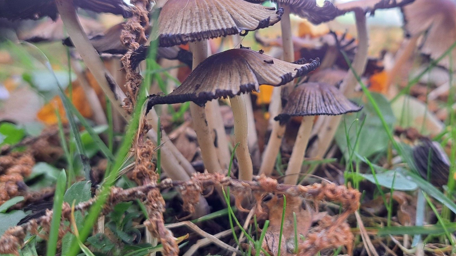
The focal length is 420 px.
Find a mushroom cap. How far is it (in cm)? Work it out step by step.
Location: (233, 75)
Edges: (149, 97), (317, 59)
Apparent size = √((317 - 149)² + (97 - 59)²) = 172 px
Real size ≈ 5.6 cm
Depth = focal length × real size / apparent size = 420 × 5.6 / 172 = 13.7 cm
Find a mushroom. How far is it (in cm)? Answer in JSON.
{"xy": [301, 9], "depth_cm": 19.0}
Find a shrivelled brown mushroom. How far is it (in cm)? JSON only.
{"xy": [202, 27], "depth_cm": 13.2}
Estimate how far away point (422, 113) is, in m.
0.278
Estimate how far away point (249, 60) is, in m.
0.142
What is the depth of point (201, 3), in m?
0.144
